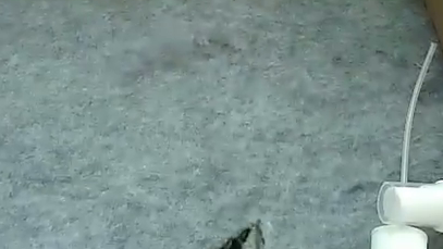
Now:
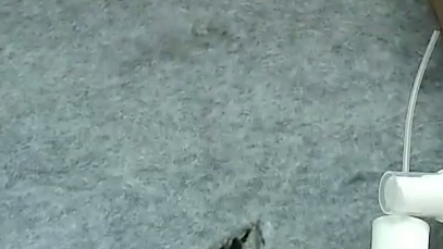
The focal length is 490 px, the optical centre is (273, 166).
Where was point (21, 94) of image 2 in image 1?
[25, 104]
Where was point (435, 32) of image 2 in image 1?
[433, 44]
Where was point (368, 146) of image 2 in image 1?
[367, 156]
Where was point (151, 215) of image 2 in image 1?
[153, 224]
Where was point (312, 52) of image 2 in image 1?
[313, 64]
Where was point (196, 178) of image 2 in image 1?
[197, 188]
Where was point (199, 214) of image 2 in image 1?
[201, 223]
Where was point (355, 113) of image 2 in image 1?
[354, 123]
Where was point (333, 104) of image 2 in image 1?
[333, 115]
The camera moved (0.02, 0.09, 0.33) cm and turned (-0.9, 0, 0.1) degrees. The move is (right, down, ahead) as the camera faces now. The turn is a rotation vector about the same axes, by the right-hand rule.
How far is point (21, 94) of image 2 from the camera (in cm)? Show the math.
Match in image 1: (25, 104)
Lens distortion: small
Corrected for the turn = (25, 104) rotated by (0.9, 0, -0.1) degrees = (24, 97)
Parallax in x = 24 − 21 = 3 px, too small to triangulate
Depth ≈ 26.7 cm
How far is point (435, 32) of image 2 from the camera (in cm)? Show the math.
Match in image 1: (433, 44)
Lens distortion: small
Corrected for the turn = (433, 44) rotated by (0.9, 0, -0.1) degrees = (433, 36)
Parallax in y = 36 − 32 = 4 px, too small to triangulate
Depth ≈ 26.8 cm
